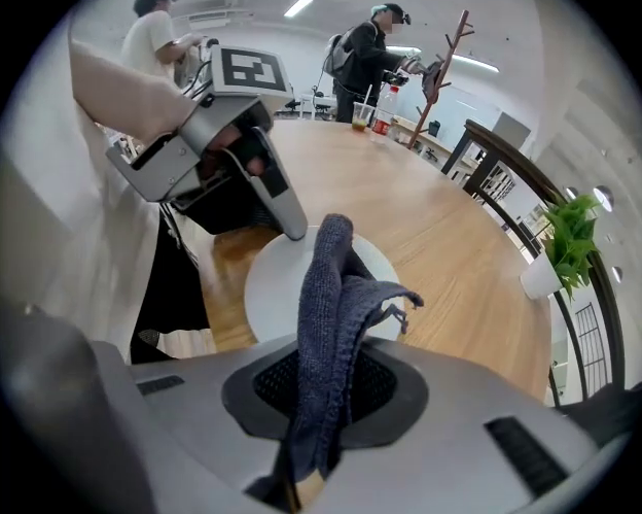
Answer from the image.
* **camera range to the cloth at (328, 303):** 7.7 cm
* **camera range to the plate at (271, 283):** 14.0 cm
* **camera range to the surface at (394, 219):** 23.5 cm
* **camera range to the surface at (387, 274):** 16.2 cm
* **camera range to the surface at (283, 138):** 37.8 cm
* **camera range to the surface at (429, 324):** 14.5 cm
